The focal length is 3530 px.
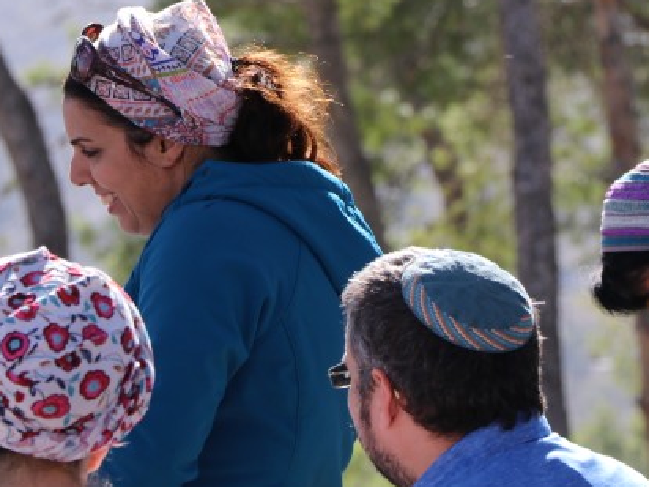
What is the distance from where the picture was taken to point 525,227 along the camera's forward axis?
60.2 ft

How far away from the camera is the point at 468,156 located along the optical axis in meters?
30.2

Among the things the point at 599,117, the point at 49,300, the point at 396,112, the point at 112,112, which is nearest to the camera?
the point at 49,300

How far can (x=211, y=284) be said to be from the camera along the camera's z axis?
522 cm

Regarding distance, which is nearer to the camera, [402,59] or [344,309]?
[344,309]

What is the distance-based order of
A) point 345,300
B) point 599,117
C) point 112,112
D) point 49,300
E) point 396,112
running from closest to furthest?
point 49,300
point 345,300
point 112,112
point 396,112
point 599,117

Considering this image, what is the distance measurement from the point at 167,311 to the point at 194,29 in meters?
0.83

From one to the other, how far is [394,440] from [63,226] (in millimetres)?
12878

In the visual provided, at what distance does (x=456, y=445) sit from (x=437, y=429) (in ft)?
0.14

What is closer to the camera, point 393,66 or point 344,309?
point 344,309

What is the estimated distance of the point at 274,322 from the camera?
5.41m

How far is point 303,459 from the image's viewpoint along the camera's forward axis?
542 cm

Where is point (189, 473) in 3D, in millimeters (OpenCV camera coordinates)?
(-195, 333, 5108)

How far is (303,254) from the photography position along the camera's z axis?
554 centimetres

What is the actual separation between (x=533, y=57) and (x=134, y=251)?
1206cm

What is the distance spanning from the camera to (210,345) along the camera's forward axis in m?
5.13

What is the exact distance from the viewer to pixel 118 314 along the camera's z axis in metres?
3.90

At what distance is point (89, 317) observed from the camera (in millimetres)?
3832

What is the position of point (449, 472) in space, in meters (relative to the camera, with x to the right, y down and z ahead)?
(0.16, 0.28, 4.39)

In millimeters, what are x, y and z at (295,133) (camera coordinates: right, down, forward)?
(-49, -186, 5939)

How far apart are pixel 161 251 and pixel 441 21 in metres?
27.0

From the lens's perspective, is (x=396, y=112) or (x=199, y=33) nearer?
(x=199, y=33)

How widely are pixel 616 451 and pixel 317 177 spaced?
71852 mm
